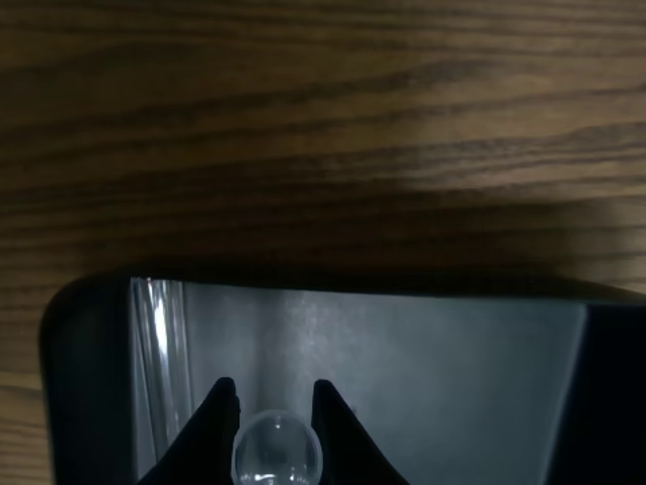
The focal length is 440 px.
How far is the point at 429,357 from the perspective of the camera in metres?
0.162

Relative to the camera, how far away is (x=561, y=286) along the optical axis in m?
0.162

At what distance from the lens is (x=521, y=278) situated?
16.3 cm

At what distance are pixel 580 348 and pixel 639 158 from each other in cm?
6.8

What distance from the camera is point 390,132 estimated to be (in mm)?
146

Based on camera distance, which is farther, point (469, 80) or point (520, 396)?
point (520, 396)

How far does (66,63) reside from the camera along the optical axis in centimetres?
13.1

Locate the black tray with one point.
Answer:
(626, 406)

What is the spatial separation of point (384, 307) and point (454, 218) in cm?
3.9

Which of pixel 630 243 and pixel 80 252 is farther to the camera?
pixel 630 243

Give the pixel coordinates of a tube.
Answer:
(276, 451)

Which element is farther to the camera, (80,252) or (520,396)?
(520,396)

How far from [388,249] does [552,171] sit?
2.41 inches

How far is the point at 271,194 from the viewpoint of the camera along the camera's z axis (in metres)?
0.146

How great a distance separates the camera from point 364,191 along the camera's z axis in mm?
149

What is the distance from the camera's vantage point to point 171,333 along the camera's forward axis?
0.150 meters

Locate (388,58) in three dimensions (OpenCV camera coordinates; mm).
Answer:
(20, -58, 141)

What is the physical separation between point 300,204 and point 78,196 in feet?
0.248

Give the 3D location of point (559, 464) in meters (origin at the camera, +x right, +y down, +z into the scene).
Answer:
(0.089, 0.084, 0.174)
